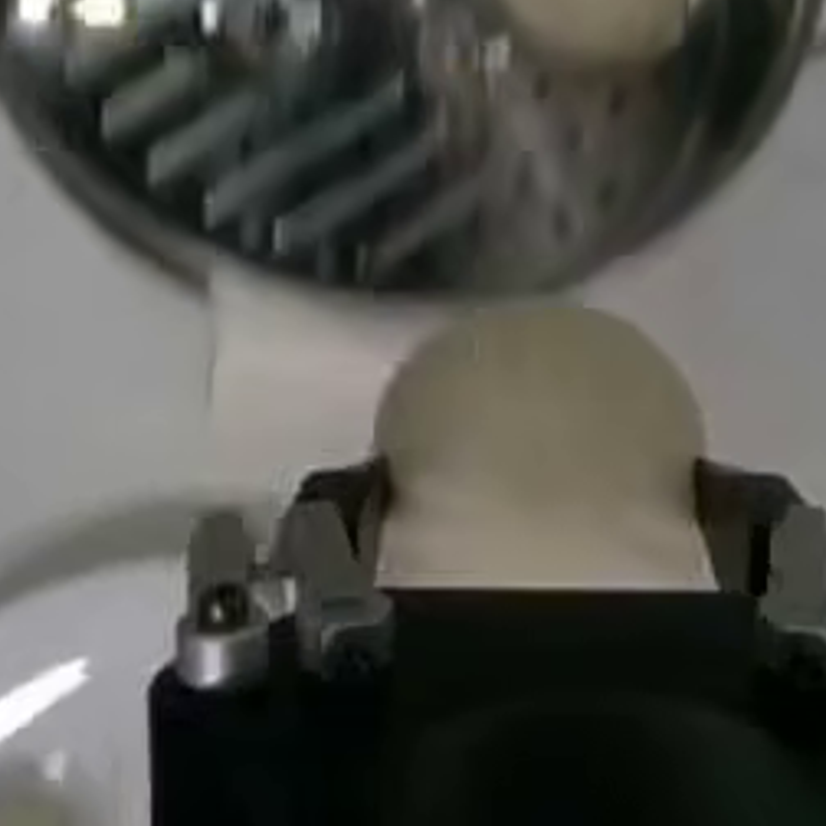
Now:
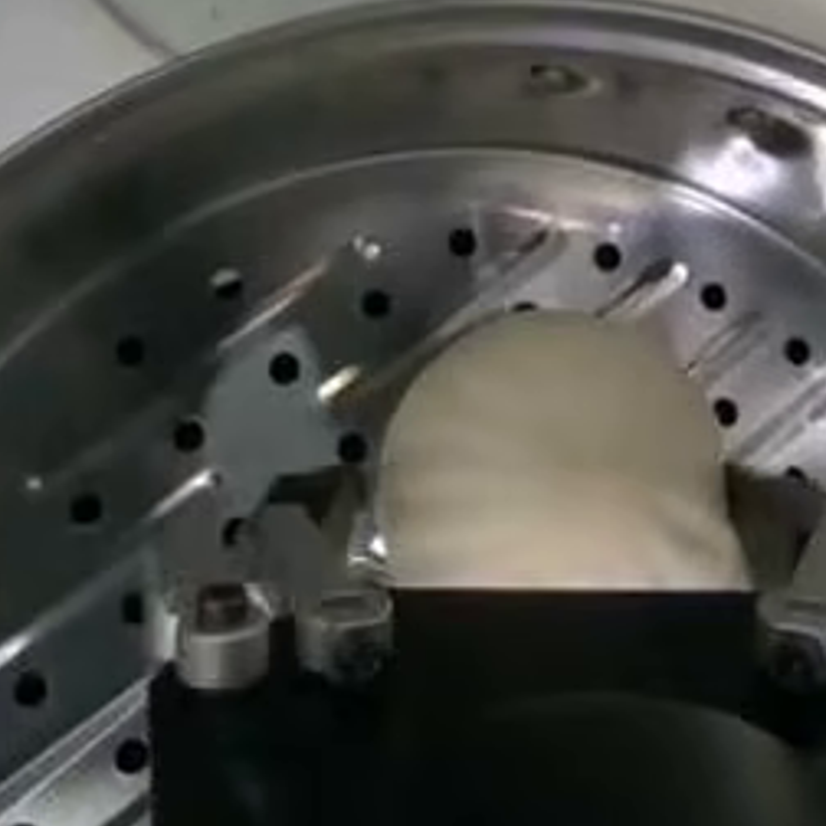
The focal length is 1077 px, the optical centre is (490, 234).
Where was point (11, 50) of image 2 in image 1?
out of view
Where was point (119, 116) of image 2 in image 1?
out of view
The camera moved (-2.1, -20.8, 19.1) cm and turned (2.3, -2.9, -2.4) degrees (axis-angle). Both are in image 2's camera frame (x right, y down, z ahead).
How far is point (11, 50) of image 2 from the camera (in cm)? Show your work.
Match in image 1: out of view, so can't triangulate
Depth ~ 38.8 cm
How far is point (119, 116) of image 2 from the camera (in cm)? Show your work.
Match in image 1: out of view, so can't triangulate
Depth ~ 23.5 cm
